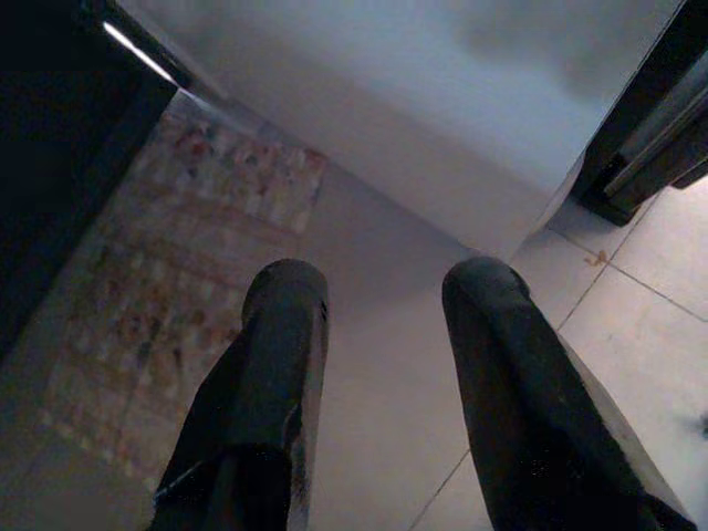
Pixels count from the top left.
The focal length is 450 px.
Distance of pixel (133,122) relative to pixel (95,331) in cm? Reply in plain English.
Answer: Around 38.1 centimetres, point to point.
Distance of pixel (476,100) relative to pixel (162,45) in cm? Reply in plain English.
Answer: Around 63.8 centimetres, point to point.
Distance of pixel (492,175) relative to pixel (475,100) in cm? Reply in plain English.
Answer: Around 8.5 centimetres, point to point.
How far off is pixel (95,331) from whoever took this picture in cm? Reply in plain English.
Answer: I'd estimate 79.0 centimetres.
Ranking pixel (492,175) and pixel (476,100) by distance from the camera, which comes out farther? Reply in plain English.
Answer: pixel (492,175)
